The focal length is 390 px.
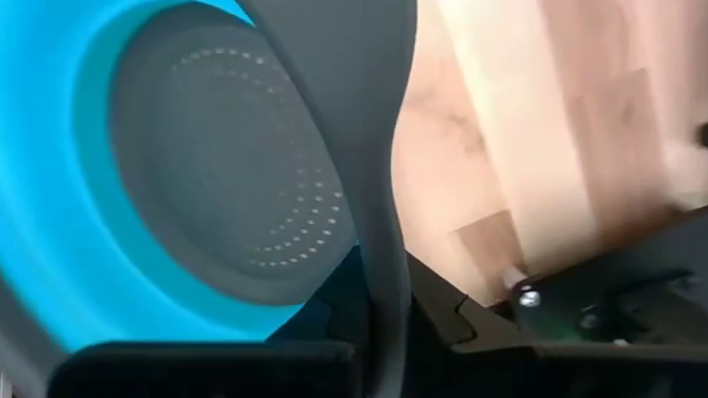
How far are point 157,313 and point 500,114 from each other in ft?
0.618

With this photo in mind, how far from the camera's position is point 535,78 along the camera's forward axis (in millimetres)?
198

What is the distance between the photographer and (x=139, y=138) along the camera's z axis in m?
0.166

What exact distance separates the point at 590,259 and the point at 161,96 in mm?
225

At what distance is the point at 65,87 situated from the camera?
0.154 m

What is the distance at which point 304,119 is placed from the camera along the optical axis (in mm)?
143

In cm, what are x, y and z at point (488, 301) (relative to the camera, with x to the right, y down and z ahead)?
(8.1, 6.2, 24.0)

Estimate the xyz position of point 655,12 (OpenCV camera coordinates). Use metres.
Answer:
(0.145, -0.090, 0.191)

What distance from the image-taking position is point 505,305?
236 millimetres

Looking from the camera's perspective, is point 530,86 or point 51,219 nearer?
point 51,219

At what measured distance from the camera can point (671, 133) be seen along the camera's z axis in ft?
0.694

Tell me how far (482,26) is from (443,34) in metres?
0.019

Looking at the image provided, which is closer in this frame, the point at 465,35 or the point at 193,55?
the point at 193,55

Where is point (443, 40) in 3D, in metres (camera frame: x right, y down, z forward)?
(0.043, -0.077, 0.190)

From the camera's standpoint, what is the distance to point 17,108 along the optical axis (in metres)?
0.150

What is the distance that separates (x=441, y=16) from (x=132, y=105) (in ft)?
0.476

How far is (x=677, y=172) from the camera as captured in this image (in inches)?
8.61

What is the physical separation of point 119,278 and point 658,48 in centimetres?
27.8

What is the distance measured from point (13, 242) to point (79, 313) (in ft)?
0.129

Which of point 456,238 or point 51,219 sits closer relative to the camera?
point 51,219

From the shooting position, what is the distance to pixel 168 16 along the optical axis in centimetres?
14.6
